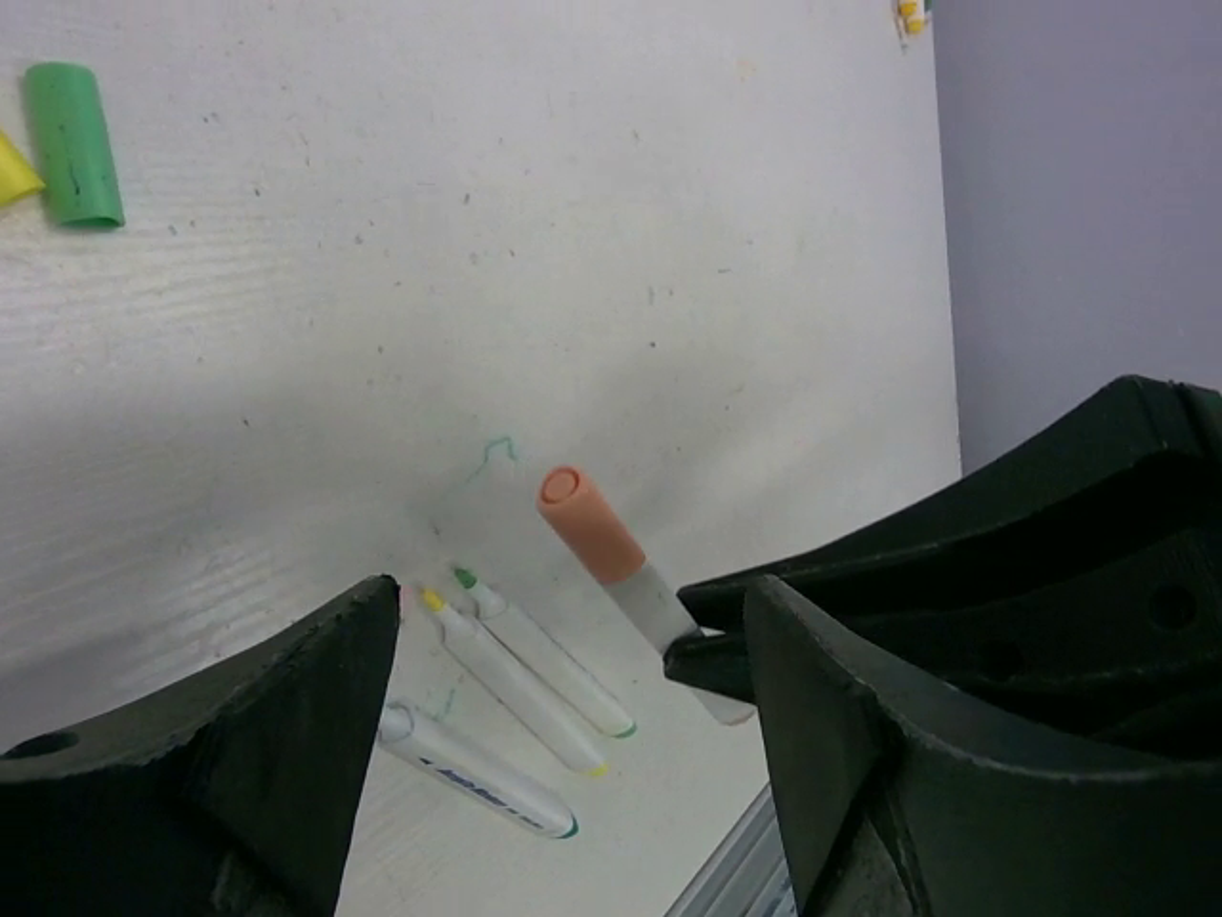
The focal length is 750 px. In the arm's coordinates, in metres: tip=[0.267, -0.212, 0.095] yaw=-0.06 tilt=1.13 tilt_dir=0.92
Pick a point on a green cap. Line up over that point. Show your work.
Green cap: at (62, 90)
Going straight down, the gripper lands at: (344, 553)
Gap right in the picture ≈ -0.068 m
Gap up in the picture ≈ 0.098 m
Picture right, in the arm's axes = (cos(yaw), sin(yaw)) = (cos(-0.06), sin(-0.06)) = (0.998, -0.060)
Picture up, in the arm's axes = (-sin(yaw), cos(yaw)) = (0.060, 0.998)
Move = gap right × picture right + gap up × picture up = -0.068 × (0.998, -0.060) + 0.098 × (0.060, 0.998) = (-0.062, 0.102) m
New position = tip + move = (0.267, -0.212) + (-0.062, 0.102) = (0.205, -0.110) m
Length of the move = √((-0.062)² + 0.102²) = 0.119 m
Lined up before moving (within 0.02 m)? 0.119 ≥ 0.02, so no
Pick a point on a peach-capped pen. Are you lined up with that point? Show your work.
Peach-capped pen: at (575, 507)
Going straight down, the gripper lands at: (344, 553)
Gap right in the picture ≈ 0.002 m
Gap up in the picture ≈ 0.015 m
Picture right, in the arm's axes = (cos(yaw), sin(yaw)) = (cos(-0.06), sin(-0.06)) = (0.998, -0.060)
Picture up, in the arm's axes = (-sin(yaw), cos(yaw)) = (0.060, 0.998)
Move = gap right × picture right + gap up × picture up = 0.002 × (0.998, -0.060) + 0.015 × (0.060, 0.998) = (0.003, 0.015) m
New position = tip + move = (0.267, -0.212) + (0.003, 0.015) = (0.270, -0.197) m
Length of the move = √(0.003² + 0.015²) = 0.015 m
Lined up (within 0.02 m)? 0.015 < 0.02, so yes
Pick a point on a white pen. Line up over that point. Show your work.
White pen: at (510, 625)
Going straight down, the gripper lands at: (344, 553)
Gap right in the picture ≈ 0.059 m
Gap up in the picture ≈ -0.030 m
Picture right, in the arm's axes = (cos(yaw), sin(yaw)) = (cos(-0.06), sin(-0.06)) = (0.998, -0.060)
Picture up, in the arm's axes = (-sin(yaw), cos(yaw)) = (0.060, 0.998)
Move = gap right × picture right + gap up × picture up = 0.059 × (0.998, -0.060) + (-0.030) × (0.060, 0.998) = (0.057, -0.033) m
New position = tip + move = (0.267, -0.212) + (0.057, -0.033) = (0.324, -0.245) m
Length of the move = √(0.057² + (-0.033)²) = 0.066 m
Lined up before moving (within 0.02 m)? 0.066 ≥ 0.02, so no
